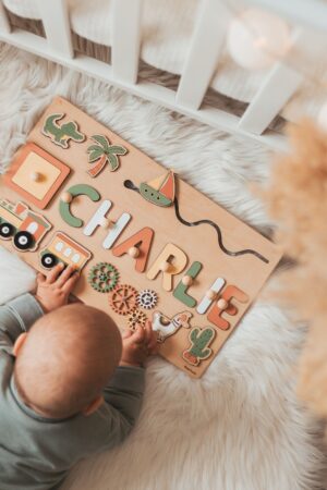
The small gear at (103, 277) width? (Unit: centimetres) About 4.4 centimetres, judging by the image.
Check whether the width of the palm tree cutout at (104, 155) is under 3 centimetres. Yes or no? no
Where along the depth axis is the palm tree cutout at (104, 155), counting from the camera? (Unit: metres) Somewhere near 1.144 metres.
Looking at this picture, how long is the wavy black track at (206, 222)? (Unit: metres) Estimated 0.246 metres.
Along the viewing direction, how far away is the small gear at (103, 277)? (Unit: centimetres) Roughly 113.5 centimetres.
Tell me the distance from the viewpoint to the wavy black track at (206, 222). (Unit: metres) Estimated at 1.137 metres.
